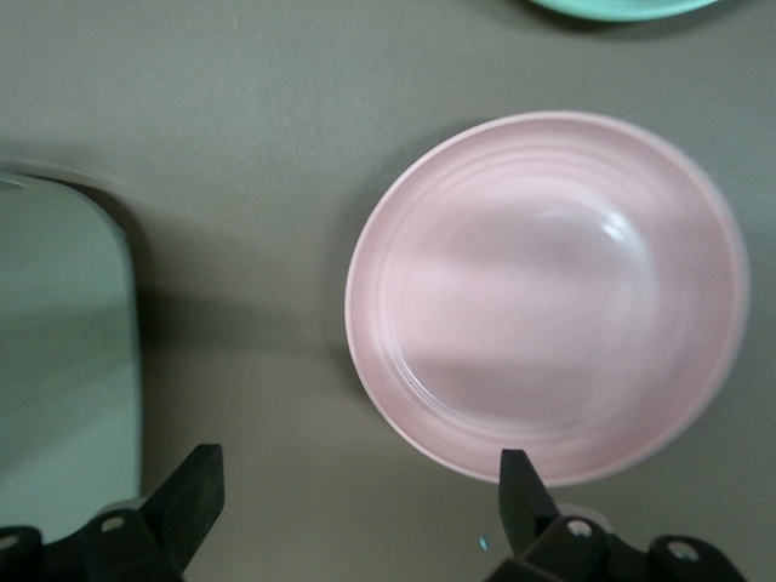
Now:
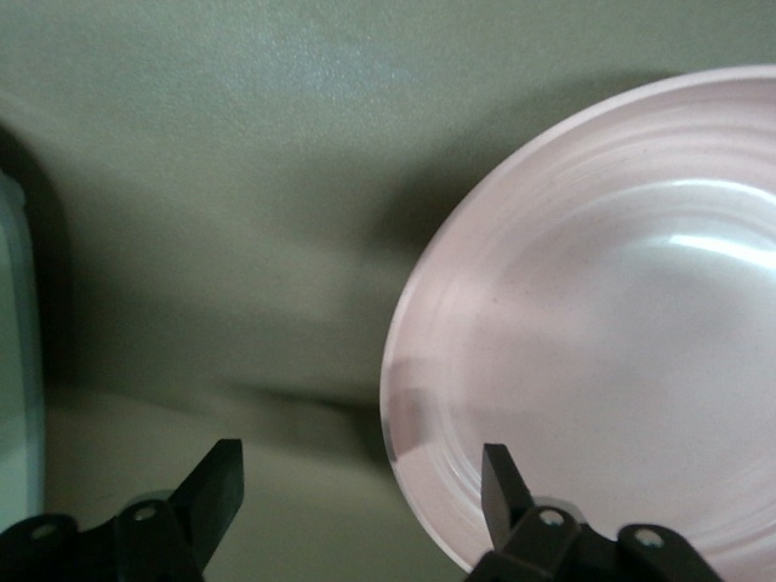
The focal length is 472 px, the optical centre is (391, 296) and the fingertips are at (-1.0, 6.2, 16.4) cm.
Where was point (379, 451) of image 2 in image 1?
[358, 385]
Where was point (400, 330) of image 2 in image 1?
[352, 295]
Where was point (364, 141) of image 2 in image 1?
[323, 178]
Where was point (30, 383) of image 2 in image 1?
[135, 353]
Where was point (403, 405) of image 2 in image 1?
[365, 348]
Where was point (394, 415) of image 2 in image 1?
[361, 356]
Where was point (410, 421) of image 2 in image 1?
[372, 358]
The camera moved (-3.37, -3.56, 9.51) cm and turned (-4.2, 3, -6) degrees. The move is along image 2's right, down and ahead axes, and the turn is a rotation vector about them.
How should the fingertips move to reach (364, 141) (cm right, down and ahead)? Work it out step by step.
Same point in image 1: (323, 178)
Lens distortion: small
Corrected for the turn = (323, 178) rotated by (4.2, -3, 6) degrees = (311, 131)
Shift in x = 311 - 364 = -53 px
Pixels from centre = 311 - 391 = -80 px
Depth = (focal length * move right - pixels from centre * move ahead) / shift = (472 * (-3.37) - (-80) * 9.51) / (-53) = (-1590.64 - (-760.8)) / (-53) = -829.84 / (-53) = 15.7 cm
Right of the camera = (x - centre x) * depth / focal length = (364 - 391) * 15.7 / 472 = -0.9 cm
Down from the camera = (y - centre y) * depth / focal length = (141 - 296) * 15.7 / 472 = -5.2 cm
From the fingertips = (right, down, depth) - fingertips = (-0.9, -5.2, 15.7) - (-1.0, 6.2, 16.4) = (0.1, -11.4, -0.7) cm
Between the fingers? no
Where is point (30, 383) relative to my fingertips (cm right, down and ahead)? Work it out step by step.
Same point in image 1: (135, 353)
Lens distortion: small
Corrected for the turn = (135, 353) rotated by (4.2, -3, 6) degrees = (100, 290)
Shift in y = 290 - 383 = -93 px
Pixels from centre = 290 - 296 = -6 px
Depth = (focal length * move down - pixels from centre * move ahead) / shift = (472 * (-3.56) - (-6) * 9.51) / (-93) = (-1680.32 - (-57.06)) / (-93) = -1623.26 / (-93) = 17.5 cm
Right of the camera ~ -13.6 cm
Down from the camera ~ 3.3 cm
From the fingertips = (right, down, depth) - fingertips = (-13.6, 3.3, 17.5) - (-1.0, 6.2, 16.4) = (-12.6, -2.9, 1.1) cm
Between the fingers? no
